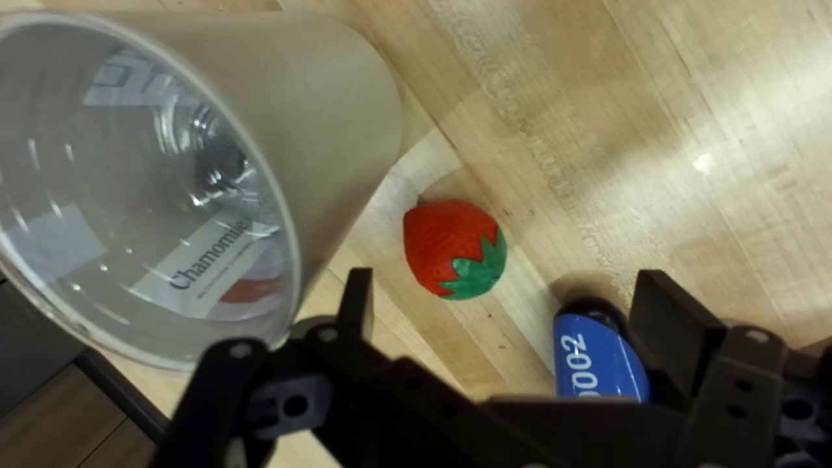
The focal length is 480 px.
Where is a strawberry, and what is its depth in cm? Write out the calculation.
Position in the image: (448, 241)
Endpoints: (405, 257), (505, 242)
Size in the image = √((505 - 405)² + (257 - 242)²) = 101 px
Physical size ≈ 4.4 cm
Distance from the camera = focal length × physical size / size in the image = 480 × 4.4 / 101 = 20.9 cm
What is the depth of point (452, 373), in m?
0.278
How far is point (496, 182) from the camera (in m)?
0.218
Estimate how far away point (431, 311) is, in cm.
26.1
